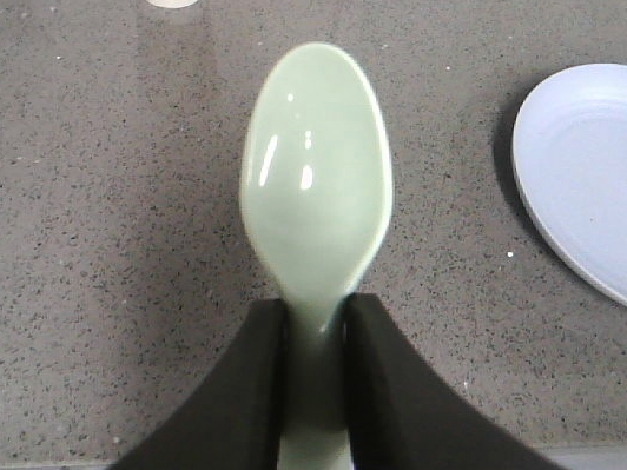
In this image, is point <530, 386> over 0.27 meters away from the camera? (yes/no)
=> Yes
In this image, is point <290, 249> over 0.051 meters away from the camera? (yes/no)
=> Yes
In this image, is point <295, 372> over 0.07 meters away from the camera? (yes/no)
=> Yes
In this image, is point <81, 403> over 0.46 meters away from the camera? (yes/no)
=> No
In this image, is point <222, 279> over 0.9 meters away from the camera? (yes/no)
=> No
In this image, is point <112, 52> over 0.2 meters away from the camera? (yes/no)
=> Yes
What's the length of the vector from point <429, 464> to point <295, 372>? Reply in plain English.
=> I get 0.05 meters.
